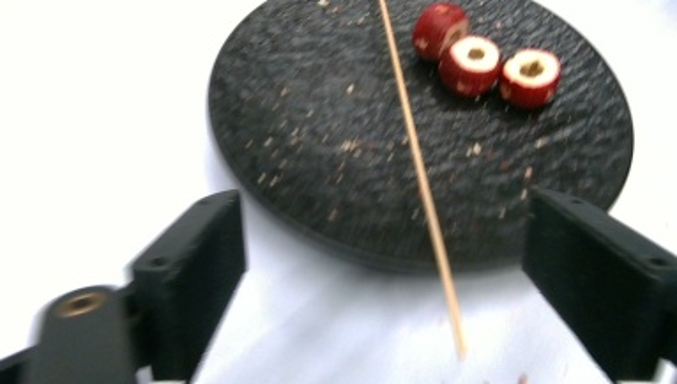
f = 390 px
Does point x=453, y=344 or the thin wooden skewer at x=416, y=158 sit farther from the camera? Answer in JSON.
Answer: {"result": "thin wooden skewer at x=416, y=158"}
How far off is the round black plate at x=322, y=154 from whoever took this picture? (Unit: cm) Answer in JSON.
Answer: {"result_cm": 17.9}
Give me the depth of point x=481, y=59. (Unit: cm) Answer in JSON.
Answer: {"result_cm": 20.0}
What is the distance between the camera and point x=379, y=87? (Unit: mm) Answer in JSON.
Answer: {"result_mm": 208}
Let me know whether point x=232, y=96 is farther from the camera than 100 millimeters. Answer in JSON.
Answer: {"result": true}
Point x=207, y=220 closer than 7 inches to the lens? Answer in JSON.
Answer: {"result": true}
